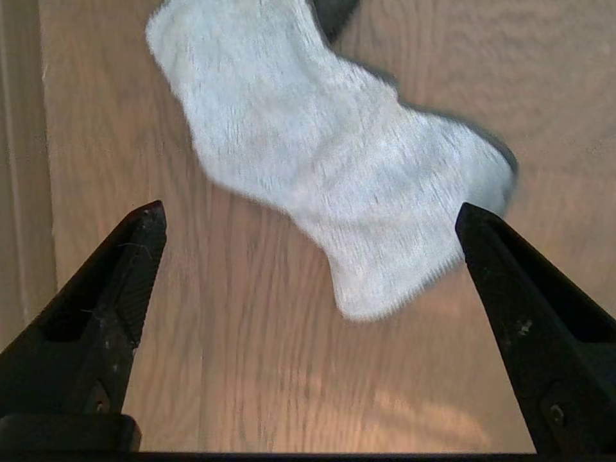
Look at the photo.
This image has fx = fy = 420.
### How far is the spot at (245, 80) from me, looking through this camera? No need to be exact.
21 centimeters

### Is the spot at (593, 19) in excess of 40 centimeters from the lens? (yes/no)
no

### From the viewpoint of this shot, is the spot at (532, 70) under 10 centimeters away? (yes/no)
no

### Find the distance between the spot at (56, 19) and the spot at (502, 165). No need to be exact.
27 centimeters

